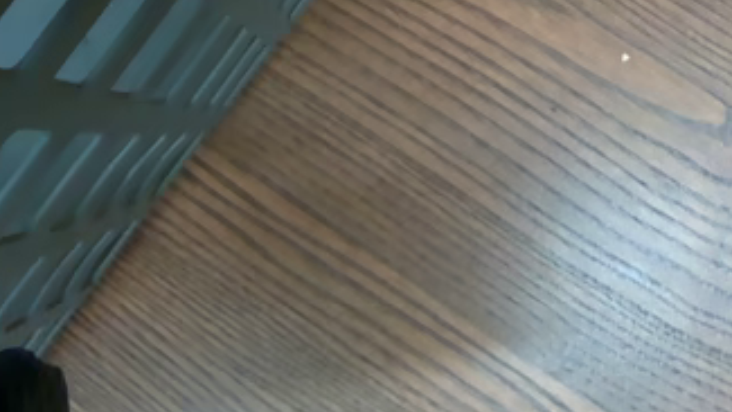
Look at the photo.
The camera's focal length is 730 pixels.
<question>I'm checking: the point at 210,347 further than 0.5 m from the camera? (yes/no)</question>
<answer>No.</answer>
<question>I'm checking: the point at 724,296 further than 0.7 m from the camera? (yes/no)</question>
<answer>No.</answer>
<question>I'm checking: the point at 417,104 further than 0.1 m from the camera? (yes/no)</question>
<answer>Yes.</answer>
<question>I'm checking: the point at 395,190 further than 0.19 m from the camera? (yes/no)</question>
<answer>Yes.</answer>
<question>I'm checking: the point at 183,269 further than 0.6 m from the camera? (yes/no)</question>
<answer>No.</answer>
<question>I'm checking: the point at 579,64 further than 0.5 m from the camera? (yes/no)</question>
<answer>No.</answer>
